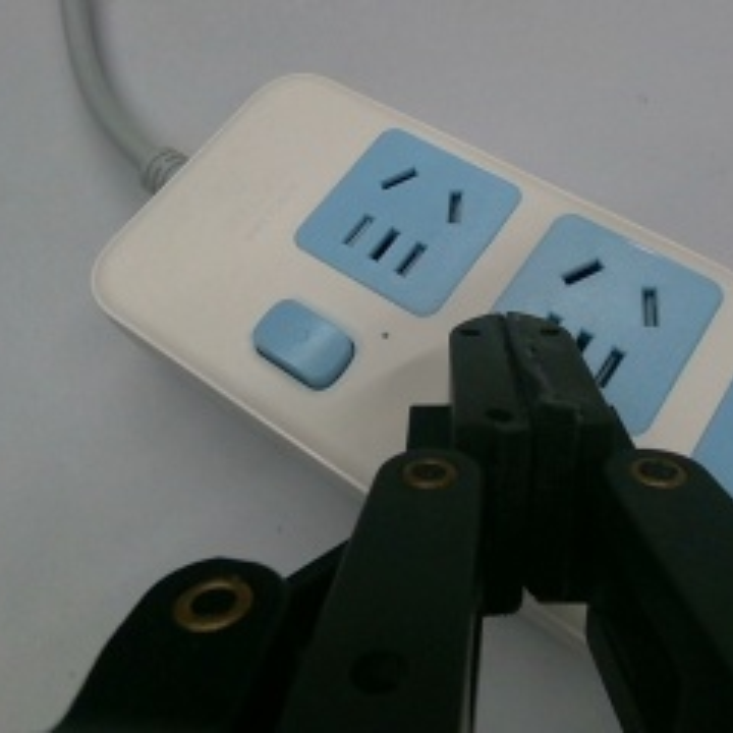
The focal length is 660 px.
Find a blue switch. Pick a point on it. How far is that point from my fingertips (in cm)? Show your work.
Where the fingertips would meet: at (518, 404), depth ~ 11.2 cm
Blue switch: at (303, 343), depth ~ 11.9 cm
Ahead = object depth - fingertip depth = 11.9 - 11.2 = 0.7 cm
Right of the fingertips ~ -3.8 cm
Down from the fingertips ~ -1.1 cm
Distance = sqrt(ahead**2 + right**2 + down**2) = sqrt(0.7**2 + (-3.8)**2 + (-1.1)**2) = 4.0 cm
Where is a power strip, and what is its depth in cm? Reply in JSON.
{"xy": [343, 233], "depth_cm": 13.0}
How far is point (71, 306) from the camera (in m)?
0.16
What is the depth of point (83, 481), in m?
0.14
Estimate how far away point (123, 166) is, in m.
0.18
